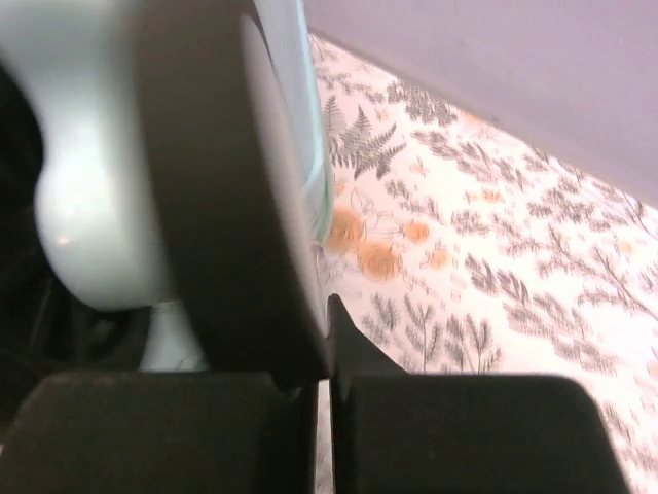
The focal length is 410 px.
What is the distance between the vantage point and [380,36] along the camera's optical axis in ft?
1.397

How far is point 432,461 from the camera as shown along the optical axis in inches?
1.18

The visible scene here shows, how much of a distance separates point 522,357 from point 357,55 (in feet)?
1.157

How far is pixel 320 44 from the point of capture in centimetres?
44.0

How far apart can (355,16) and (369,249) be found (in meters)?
0.297

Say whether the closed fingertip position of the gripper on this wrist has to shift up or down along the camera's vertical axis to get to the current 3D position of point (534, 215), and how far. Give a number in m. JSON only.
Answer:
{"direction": "up", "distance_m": 0.046}

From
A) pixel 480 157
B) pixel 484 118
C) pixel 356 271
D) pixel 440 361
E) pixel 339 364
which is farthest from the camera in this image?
pixel 484 118

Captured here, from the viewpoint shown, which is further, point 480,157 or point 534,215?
point 480,157

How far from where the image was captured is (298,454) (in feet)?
0.187

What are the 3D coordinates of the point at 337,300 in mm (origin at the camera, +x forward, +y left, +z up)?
(139, -3, -17)

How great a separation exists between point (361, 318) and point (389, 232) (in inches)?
2.81

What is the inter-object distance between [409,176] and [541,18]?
0.501 ft

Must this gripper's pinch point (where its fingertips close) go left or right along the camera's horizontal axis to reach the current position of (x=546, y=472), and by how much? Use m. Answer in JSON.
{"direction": "right", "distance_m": 0.017}

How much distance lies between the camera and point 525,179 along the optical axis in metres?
0.318

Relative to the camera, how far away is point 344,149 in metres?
0.342

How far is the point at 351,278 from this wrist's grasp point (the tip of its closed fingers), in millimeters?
124

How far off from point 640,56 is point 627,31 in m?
0.019

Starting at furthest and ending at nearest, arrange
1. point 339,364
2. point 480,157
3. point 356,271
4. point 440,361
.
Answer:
point 480,157 → point 356,271 → point 440,361 → point 339,364

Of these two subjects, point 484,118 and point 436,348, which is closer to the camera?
point 436,348

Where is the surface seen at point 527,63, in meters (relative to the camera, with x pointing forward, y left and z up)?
(0.330, -0.164, 0.155)

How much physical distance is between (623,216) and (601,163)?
0.183ft

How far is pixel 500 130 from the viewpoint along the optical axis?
13.91 inches

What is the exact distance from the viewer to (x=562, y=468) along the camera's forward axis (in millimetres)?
29

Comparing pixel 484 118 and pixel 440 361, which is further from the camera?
pixel 484 118

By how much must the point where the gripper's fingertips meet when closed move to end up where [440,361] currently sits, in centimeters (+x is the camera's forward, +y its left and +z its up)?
(9.0, -6.7, -4.6)

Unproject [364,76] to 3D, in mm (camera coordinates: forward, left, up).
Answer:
(403, -35, 175)

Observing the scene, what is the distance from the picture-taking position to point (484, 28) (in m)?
0.339
